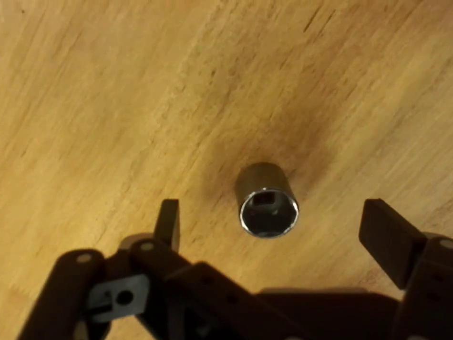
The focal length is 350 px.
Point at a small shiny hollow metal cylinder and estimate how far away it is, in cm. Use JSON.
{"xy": [268, 204], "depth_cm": 16.3}
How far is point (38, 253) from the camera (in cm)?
20.2
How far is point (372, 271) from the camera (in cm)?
20.4
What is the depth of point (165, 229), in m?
0.13
